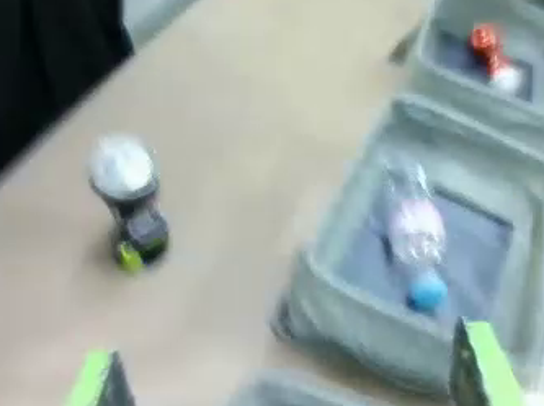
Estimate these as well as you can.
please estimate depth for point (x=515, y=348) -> 0.506 meters.
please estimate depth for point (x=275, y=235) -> 0.606 meters.
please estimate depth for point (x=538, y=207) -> 0.625 meters.
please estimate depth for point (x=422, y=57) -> 0.695 meters.
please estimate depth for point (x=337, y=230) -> 0.580 meters.
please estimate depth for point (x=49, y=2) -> 0.606 meters.
